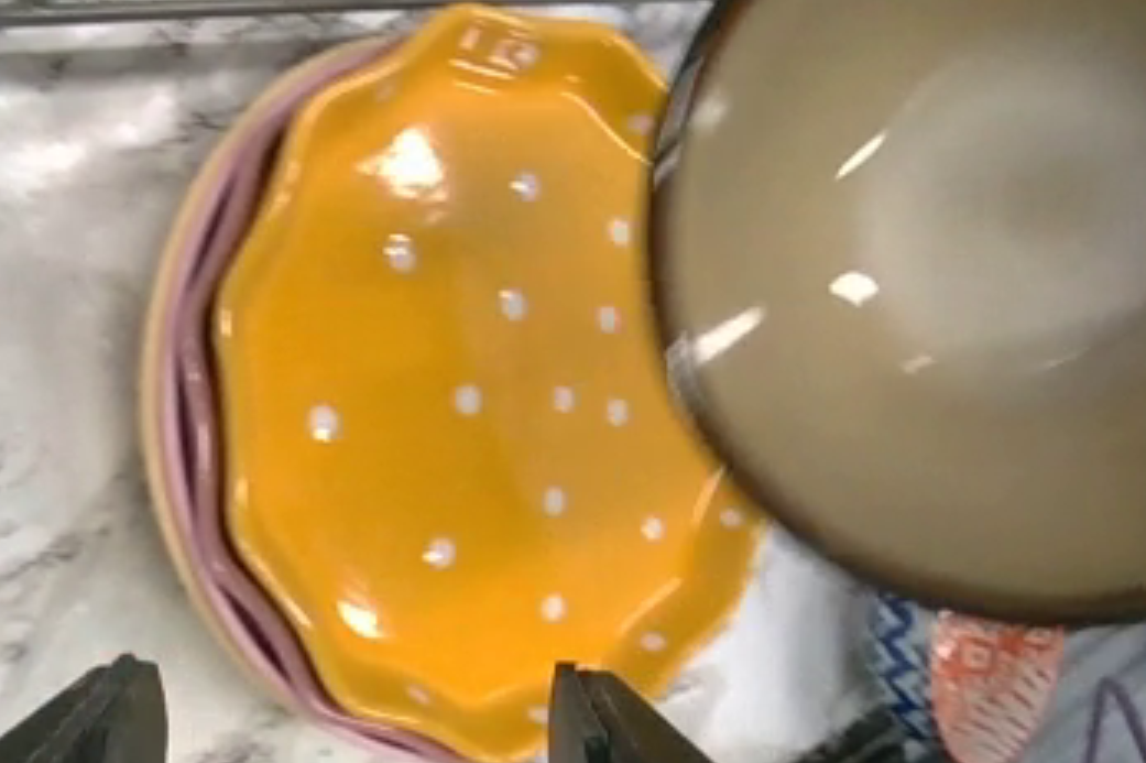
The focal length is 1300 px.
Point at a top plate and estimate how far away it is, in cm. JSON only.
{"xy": [473, 487], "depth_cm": 34.9}
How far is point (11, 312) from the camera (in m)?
0.310
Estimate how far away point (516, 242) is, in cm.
35.0
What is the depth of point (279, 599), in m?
0.302
